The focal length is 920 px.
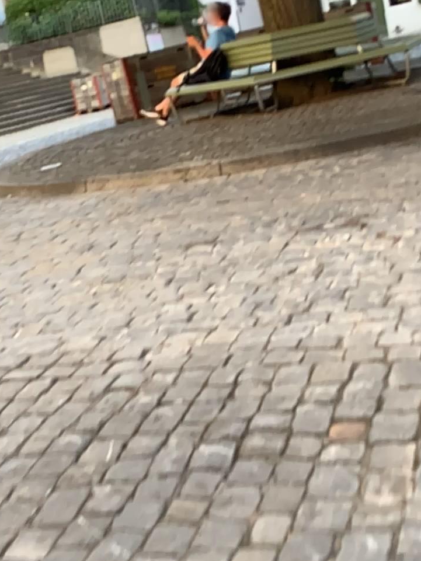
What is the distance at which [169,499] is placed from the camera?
2479 millimetres

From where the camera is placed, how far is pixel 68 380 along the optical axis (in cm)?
342

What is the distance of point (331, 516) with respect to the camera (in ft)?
7.40

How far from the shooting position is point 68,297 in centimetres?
446

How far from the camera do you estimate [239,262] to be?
4429mm

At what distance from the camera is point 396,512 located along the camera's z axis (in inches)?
87.2

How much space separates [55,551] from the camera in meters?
2.33

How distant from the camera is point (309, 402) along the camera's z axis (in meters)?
2.88

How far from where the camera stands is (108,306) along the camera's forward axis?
4.20m
